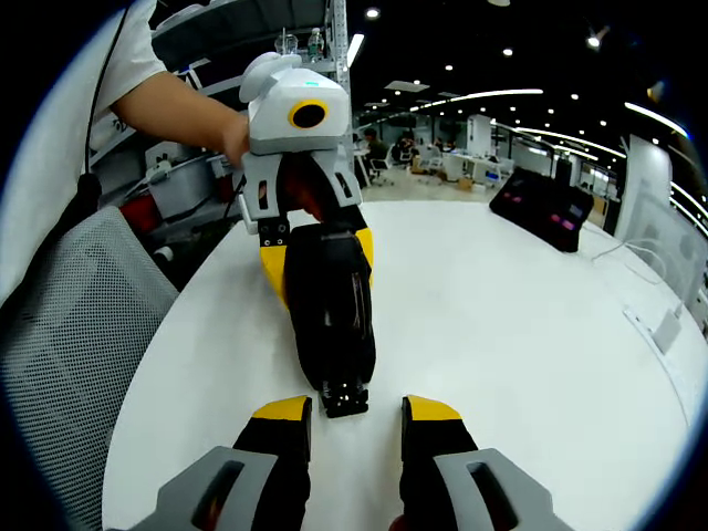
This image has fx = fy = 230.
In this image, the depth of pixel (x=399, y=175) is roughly 411 centimeters.
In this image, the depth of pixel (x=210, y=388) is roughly 13 centimeters.
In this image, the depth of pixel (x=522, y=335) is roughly 16 centimeters.
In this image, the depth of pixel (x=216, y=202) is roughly 97 centimeters.
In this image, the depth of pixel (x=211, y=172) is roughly 100 centimeters.
